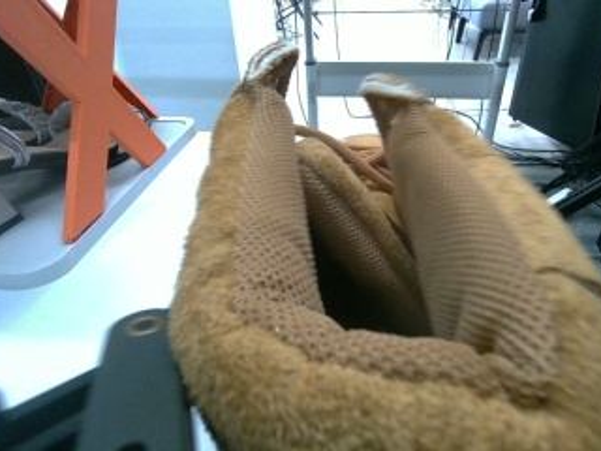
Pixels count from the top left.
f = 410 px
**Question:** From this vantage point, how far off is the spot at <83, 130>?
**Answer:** ~0.281 m

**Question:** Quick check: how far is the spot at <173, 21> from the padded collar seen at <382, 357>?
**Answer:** ~1.779 m

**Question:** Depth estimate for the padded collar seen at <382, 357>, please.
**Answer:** ~0.056 m

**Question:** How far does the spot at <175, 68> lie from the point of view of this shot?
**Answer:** ~1.674 m

